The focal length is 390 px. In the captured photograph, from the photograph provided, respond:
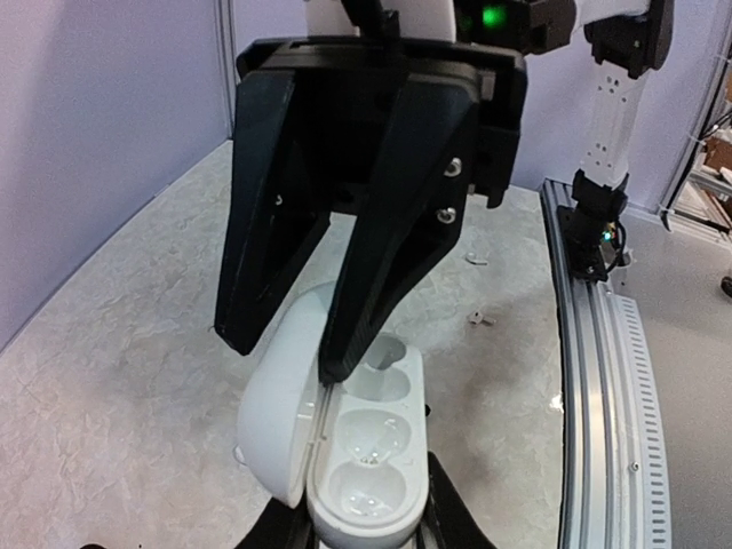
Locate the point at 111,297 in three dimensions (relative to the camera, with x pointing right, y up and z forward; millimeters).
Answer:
(-352, -39, 468)

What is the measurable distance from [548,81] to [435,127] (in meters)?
0.717

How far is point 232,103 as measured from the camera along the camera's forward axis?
0.840 m

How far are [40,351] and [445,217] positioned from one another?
21.19 inches

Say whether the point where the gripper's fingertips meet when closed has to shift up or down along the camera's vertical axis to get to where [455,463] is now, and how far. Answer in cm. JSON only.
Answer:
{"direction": "down", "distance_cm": 13.2}

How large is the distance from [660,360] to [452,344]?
1.008 feet

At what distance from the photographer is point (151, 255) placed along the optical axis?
53.6 cm

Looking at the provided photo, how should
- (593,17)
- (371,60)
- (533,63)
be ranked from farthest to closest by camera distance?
(533,63), (593,17), (371,60)

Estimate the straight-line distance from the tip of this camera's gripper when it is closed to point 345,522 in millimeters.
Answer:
31

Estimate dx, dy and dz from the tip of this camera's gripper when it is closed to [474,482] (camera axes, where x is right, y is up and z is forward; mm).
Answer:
(104, -146, 226)

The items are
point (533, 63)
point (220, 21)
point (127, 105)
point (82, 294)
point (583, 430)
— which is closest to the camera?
point (583, 430)

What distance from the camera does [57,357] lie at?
1.263 ft

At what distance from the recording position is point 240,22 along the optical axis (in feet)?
2.365

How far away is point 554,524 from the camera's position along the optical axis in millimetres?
280

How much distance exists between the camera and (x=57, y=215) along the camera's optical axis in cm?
46.5

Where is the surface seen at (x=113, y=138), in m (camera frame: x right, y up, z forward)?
(-0.422, 0.221, 0.543)

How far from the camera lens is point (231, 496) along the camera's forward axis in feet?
0.981

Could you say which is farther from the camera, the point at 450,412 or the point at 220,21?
the point at 220,21

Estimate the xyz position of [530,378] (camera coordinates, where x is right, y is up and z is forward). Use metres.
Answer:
(0.191, -0.124, 0.406)

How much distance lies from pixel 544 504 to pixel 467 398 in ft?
0.462

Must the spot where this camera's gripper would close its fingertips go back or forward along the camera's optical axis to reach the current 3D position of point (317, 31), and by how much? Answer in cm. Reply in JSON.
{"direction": "forward", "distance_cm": 2.7}

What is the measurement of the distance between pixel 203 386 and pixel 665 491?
0.521 meters

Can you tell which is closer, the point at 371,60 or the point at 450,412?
the point at 371,60

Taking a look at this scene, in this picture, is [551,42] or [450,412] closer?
[551,42]

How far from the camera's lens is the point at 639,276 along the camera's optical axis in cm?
54.6

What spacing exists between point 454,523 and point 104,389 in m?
0.442

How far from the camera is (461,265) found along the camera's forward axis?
545 millimetres
